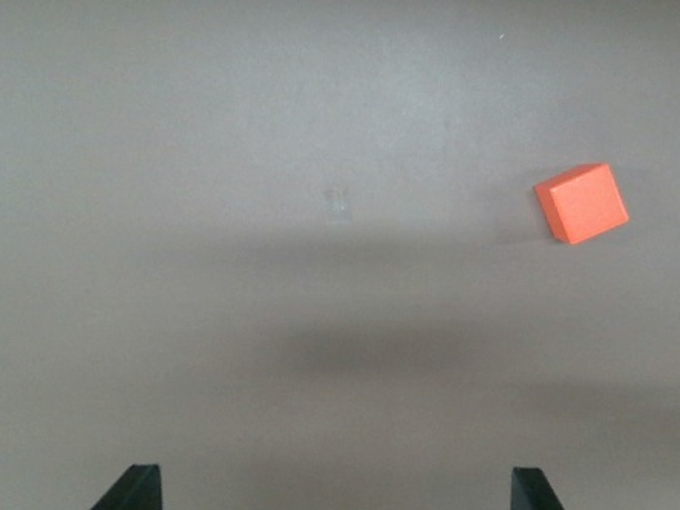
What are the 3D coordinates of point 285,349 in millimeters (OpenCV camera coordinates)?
(-48, 85, 534)

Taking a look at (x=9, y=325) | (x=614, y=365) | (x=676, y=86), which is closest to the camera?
(x=676, y=86)

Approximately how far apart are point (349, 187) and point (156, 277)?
188 millimetres

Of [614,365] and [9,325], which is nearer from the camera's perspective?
[614,365]

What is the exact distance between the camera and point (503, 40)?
480mm

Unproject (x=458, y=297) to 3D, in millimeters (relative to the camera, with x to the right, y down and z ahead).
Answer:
(105, 38, 515)

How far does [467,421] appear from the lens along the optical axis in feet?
1.75

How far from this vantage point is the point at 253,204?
51.5 cm

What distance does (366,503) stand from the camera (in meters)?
0.55

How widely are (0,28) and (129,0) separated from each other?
4.38 inches

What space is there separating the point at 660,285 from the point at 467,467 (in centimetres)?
23.8

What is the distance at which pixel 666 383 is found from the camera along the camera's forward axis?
514mm

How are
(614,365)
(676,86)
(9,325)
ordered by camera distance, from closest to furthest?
(676,86)
(614,365)
(9,325)

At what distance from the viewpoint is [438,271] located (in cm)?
51.3

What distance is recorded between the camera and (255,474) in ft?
1.82

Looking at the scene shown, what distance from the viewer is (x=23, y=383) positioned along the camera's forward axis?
556 millimetres

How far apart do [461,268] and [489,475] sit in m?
0.20

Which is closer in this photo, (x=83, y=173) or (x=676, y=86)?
(x=676, y=86)

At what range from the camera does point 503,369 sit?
0.52 meters

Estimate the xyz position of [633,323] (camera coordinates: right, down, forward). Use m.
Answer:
(0.259, 0.061, 0.508)

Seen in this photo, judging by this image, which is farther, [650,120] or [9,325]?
[9,325]

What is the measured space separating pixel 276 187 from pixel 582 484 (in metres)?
0.39

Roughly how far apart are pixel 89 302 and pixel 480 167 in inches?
14.27
